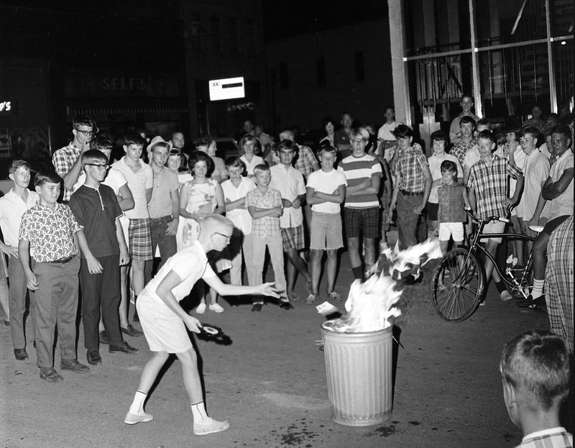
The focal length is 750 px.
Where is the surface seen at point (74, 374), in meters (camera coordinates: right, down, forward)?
(-2.08, 1.47, 7.30)

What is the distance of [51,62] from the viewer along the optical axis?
95.2 ft

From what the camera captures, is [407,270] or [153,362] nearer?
[153,362]

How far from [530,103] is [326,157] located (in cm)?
745

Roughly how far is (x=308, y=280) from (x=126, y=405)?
4221 millimetres

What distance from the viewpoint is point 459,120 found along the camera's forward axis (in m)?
13.8

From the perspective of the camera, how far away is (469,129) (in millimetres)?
12062

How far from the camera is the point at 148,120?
34719 millimetres

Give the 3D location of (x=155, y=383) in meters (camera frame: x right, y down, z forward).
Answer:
(-1.22, 1.47, 6.92)

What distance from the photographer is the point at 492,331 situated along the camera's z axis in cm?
823

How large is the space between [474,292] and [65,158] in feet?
16.5

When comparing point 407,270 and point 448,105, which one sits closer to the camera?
point 407,270

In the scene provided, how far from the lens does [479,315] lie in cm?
892

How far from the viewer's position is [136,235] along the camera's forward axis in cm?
875

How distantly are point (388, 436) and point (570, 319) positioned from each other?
1.77 metres

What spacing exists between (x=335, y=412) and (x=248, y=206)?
14.4ft

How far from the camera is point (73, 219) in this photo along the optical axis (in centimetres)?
726

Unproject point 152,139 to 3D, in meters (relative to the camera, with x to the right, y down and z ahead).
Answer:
(-2.52, -1.58, 13.92)

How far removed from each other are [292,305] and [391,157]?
555 centimetres

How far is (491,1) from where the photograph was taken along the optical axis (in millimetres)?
16031

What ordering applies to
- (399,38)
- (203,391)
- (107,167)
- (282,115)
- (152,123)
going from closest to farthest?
(203,391)
(107,167)
(399,38)
(152,123)
(282,115)

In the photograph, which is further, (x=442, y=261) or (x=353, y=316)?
(x=442, y=261)

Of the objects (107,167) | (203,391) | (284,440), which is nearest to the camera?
(284,440)
